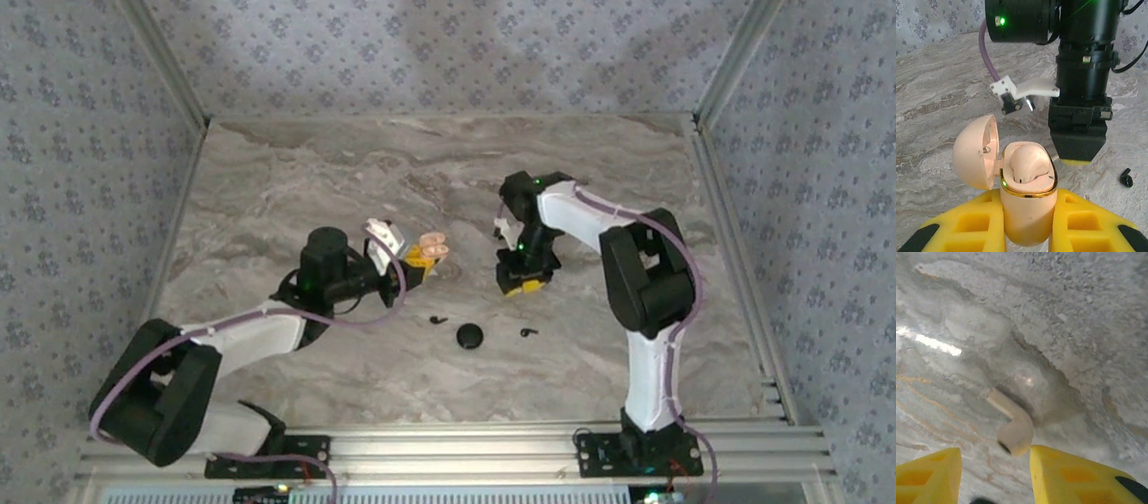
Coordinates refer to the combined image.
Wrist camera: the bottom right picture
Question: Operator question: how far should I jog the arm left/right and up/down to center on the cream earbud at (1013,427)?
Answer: right by 0.8 cm / up by 1.4 cm

